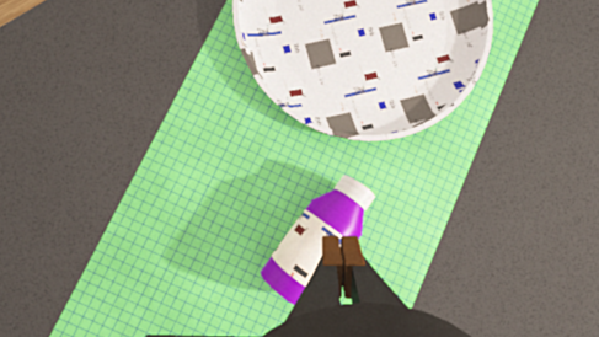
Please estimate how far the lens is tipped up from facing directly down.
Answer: 7°
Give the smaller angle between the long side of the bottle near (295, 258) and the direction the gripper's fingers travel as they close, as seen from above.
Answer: 54°
